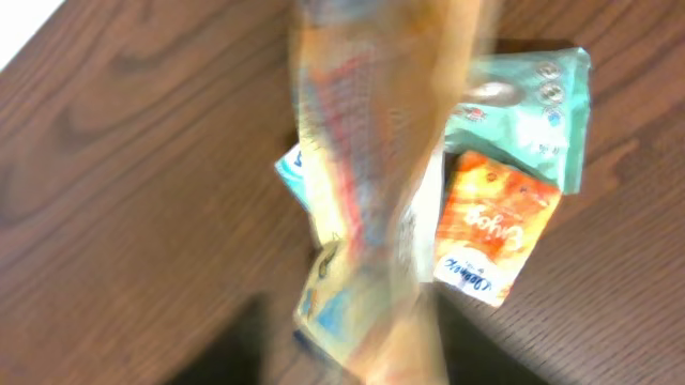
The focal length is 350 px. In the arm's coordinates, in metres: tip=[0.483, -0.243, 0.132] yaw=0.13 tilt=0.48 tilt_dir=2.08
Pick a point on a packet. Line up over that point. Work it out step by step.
Packet: pixel (500, 204)
Spot straight below the gripper: (380, 246)
Offset right in the picture ≈ 0.067 m
Offset up in the picture ≈ 0.029 m
Picture right, in the arm's axes = (cos(yaw), sin(yaw)) = (cos(0.13), sin(0.13)) = (0.992, 0.130)
Picture up, in the arm's axes = (-sin(yaw), cos(yaw)) = (-0.130, 0.992)
Move = offset right × picture right + offset up × picture up = 0.067 × (0.992, 0.130) + 0.029 × (-0.130, 0.992) = (0.063, 0.037) m
Target = tip + move = (0.483, -0.243) + (0.063, 0.037) = (0.546, -0.206) m
Length of the move = √(0.063² + 0.037²) = 0.073 m
Lined up already (within 0.02 m)? 0.073 ≥ 0.02, so no
